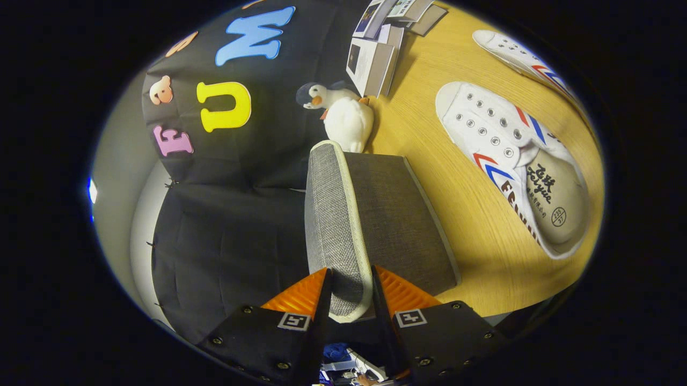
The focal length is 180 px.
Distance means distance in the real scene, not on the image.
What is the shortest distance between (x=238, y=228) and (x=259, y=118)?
2.203 feet

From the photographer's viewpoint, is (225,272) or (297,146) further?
(297,146)

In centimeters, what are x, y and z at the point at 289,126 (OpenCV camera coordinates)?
(-29.2, -41.5, 76.8)

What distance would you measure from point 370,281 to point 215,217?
3.415 ft

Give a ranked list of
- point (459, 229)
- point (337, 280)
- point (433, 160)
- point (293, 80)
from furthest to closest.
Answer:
point (293, 80)
point (433, 160)
point (459, 229)
point (337, 280)

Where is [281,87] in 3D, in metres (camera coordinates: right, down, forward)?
(-0.285, -0.553, 0.563)

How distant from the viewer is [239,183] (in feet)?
3.321

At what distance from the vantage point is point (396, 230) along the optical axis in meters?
0.203

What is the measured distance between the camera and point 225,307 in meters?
0.527

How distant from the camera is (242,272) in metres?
0.694

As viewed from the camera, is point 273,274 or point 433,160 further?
point 273,274

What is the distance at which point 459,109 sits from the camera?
0.132 meters

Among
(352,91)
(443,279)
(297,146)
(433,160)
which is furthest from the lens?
(297,146)

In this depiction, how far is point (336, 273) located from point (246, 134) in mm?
913

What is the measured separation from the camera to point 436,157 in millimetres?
250

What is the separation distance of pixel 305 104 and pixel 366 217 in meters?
0.484

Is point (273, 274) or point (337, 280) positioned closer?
point (337, 280)

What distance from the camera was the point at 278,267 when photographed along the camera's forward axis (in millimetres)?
781

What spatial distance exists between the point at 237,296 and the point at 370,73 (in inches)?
42.03

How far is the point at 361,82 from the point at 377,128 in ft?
0.497

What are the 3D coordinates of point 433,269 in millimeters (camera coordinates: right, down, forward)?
(105, 99, 182)

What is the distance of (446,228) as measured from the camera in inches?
9.18

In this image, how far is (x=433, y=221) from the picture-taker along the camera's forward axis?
23.5 cm
